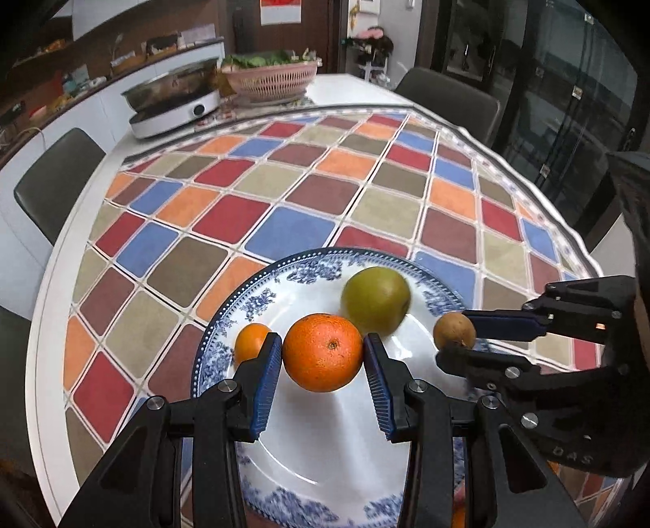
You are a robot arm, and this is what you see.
Query: Between the point at (239, 340) and the point at (341, 353), which is further from where the shot was taken?
Result: the point at (239, 340)
Query: Which sits in front relative to the camera, the point at (437, 215) or the point at (305, 295)?
Result: the point at (305, 295)
Query: the camera and the point at (226, 176) less than 60 centimeters apart? Yes or no?
Result: yes
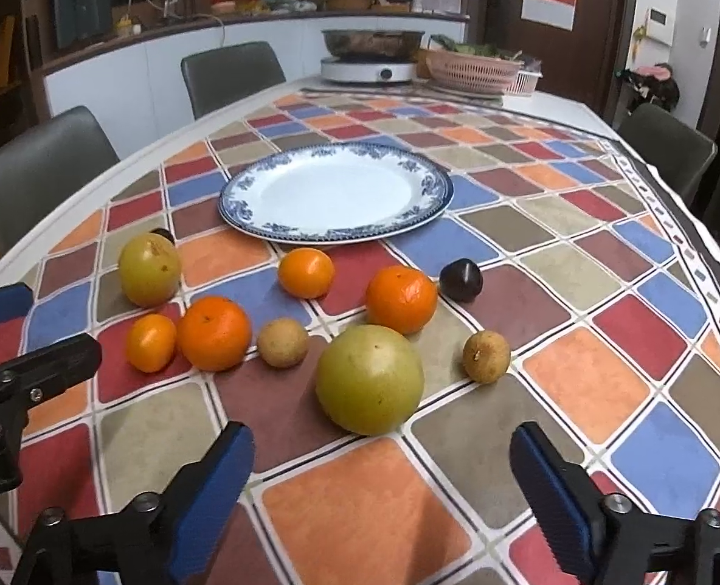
Query: Between the point at (438, 45) and the point at (312, 153), which is further from where the shot was taken?
Result: the point at (438, 45)
Query: Which sits in front relative to the camera, the point at (294, 349) or the point at (406, 193)?
Result: the point at (294, 349)
Query: the camera and the point at (191, 241) less than 70 centimeters apart? Yes or no?
Result: yes
